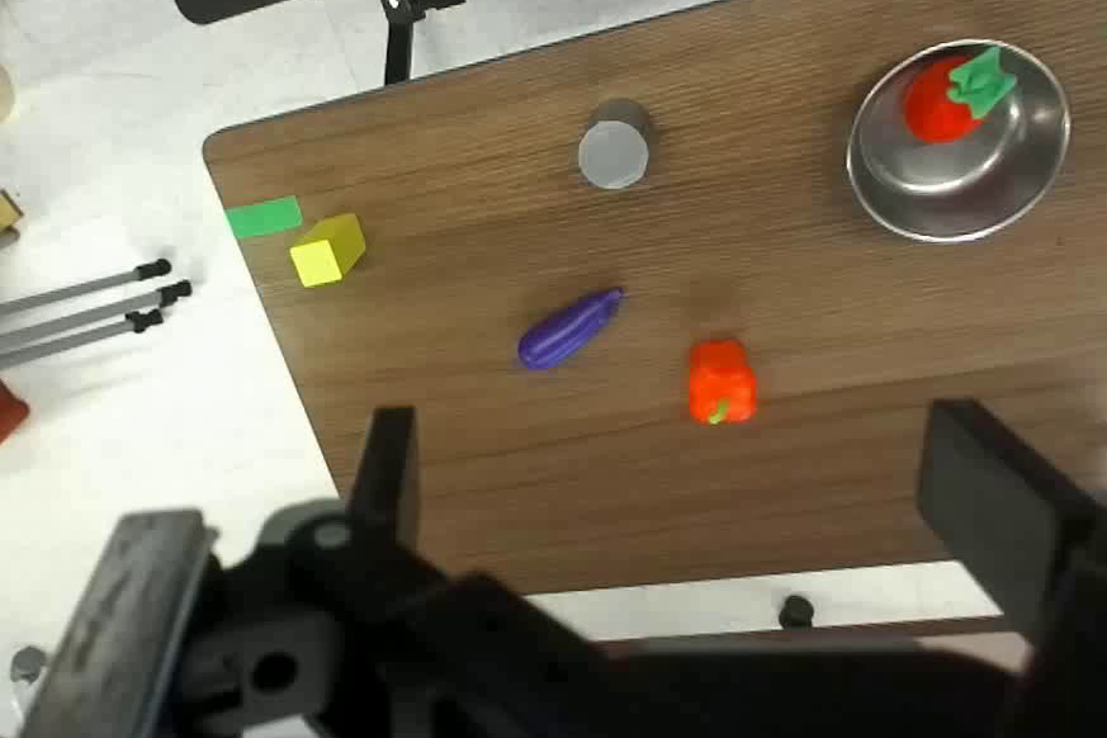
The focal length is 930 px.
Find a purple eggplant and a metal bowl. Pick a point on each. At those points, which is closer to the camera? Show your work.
Purple eggplant: pixel (571, 327), depth ≈ 66.2 cm
Metal bowl: pixel (958, 203), depth ≈ 58.7 cm
Compare the depths: 58.7 < 66.2
Answer: metal bowl
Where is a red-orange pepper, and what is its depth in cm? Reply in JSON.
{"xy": [722, 381], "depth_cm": 63.4}
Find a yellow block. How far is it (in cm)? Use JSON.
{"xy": [329, 250], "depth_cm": 63.5}
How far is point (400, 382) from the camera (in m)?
0.741
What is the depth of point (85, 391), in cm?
169.5
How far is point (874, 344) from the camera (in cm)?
64.9
